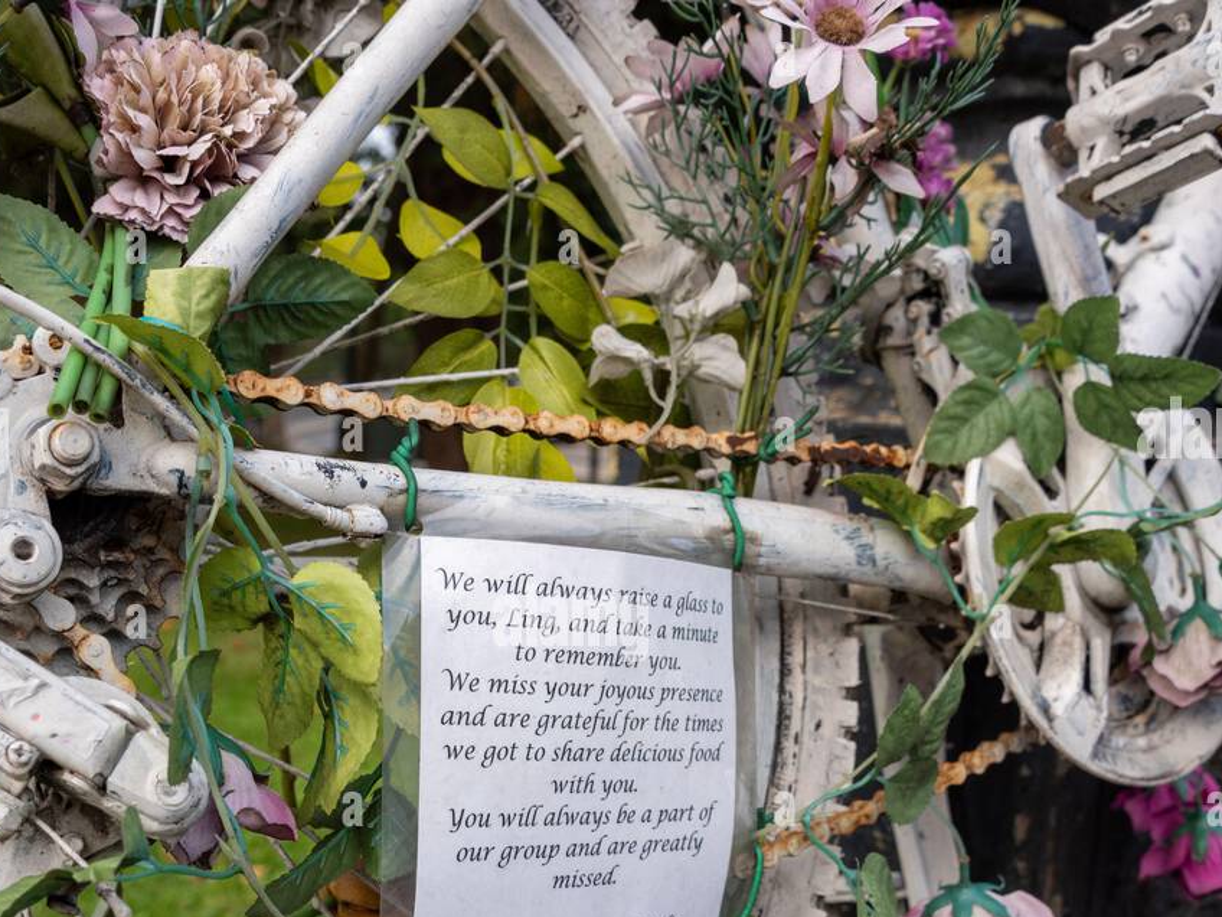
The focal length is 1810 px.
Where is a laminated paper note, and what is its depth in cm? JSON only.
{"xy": [569, 769], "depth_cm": 69.9}
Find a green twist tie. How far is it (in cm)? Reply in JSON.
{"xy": [750, 897], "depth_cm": 77.1}
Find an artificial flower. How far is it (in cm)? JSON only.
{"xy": [182, 126], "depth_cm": 65.7}
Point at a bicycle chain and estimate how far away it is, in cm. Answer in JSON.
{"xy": [554, 426], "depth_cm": 72.2}
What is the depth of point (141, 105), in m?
0.65
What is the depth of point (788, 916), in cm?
80.6
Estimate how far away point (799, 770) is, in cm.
81.1
